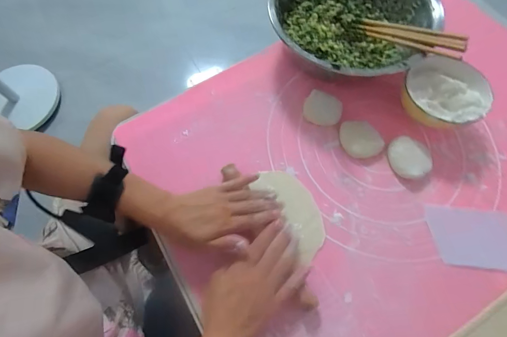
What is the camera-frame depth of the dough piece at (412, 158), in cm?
45.0
